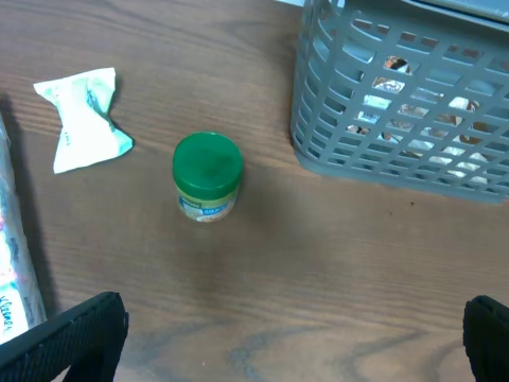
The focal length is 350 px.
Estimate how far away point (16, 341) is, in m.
0.07
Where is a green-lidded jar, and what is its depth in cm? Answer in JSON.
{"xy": [207, 157], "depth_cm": 33.1}
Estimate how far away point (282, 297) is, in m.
0.37
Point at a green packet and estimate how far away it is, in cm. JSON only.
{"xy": [92, 141], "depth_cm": 36.4}
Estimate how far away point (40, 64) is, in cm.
42.9
